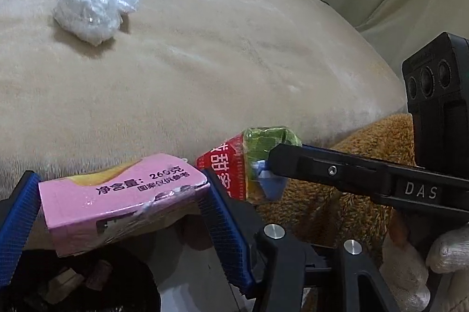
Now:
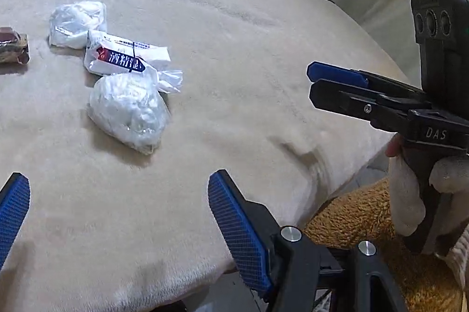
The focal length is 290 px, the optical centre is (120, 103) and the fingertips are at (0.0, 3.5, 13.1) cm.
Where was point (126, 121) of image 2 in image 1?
[79, 11]
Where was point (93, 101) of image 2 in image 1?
[57, 3]
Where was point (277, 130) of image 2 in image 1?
[238, 68]
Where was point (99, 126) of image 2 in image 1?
[61, 24]
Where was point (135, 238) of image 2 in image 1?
[74, 108]
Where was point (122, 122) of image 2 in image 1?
[77, 13]
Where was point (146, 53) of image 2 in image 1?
out of view
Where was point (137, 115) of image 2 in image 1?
[88, 6]
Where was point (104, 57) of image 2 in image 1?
out of view
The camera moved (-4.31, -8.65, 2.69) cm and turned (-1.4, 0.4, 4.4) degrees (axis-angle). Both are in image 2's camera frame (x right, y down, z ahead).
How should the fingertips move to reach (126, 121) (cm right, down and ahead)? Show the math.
In image 1: (79, 11)
Lens distortion: small
Without the rotation = (79, 11) rotated by (1.4, -0.4, -4.4) degrees = (69, 7)
Shift in y = 7 - 121 = -114 px
Pixels from centre = 7 - 103 = -96 px
Depth = (focal length * move down - pixels from centre * move ahead) / shift = (290 * (-8.65) - (-96) * 2.69) / (-114) = (-2508.5 - (-258.24)) / (-114) = -2250.26 / (-114) = 19.7 cm
Right of the camera = (x - centre x) * depth / focal length = (126 - 120) * 19.7 / 290 = 0.4 cm
Down from the camera = (y - centre y) * depth / focal length = (121 - 103) * 19.7 / 290 = 1.2 cm
From the fingertips = (right, down, depth) - fingertips = (0.4, 1.2, 19.7) - (0.0, 3.5, 13.1) = (0.4, -2.3, 6.6) cm
Between the fingers? no
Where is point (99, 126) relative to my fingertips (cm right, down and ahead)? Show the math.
In image 1: (61, 24)
Lens distortion: small
Without the rotation = (61, 24) rotated by (1.4, -0.4, -4.4) degrees = (52, 21)
Shift in y = 21 - 126 = -105 px
Pixels from centre = 21 - 103 = -82 px
Depth = (focal length * move down - pixels from centre * move ahead) / shift = (290 * (-8.65) - (-82) * 2.69) / (-105) = (-2508.5 - (-220.58)) / (-105) = -2287.92 / (-105) = 21.8 cm
Right of the camera = (x - centre x) * depth / focal length = (99 - 120) * 21.8 / 290 = -1.6 cm
Down from the camera = (y - centre y) * depth / focal length = (126 - 103) * 21.8 / 290 = 1.7 cm
From the fingertips = (right, down, depth) - fingertips = (-1.6, 1.7, 21.8) - (0.0, 3.5, 13.1) = (-1.6, -1.8, 8.7) cm
Between the fingers? no
